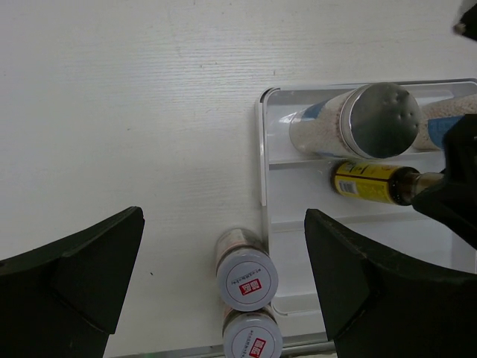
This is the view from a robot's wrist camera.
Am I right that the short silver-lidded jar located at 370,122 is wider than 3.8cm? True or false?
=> true
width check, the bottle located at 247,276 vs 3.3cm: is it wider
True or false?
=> true
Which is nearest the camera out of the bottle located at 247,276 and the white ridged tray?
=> Should be the bottle.
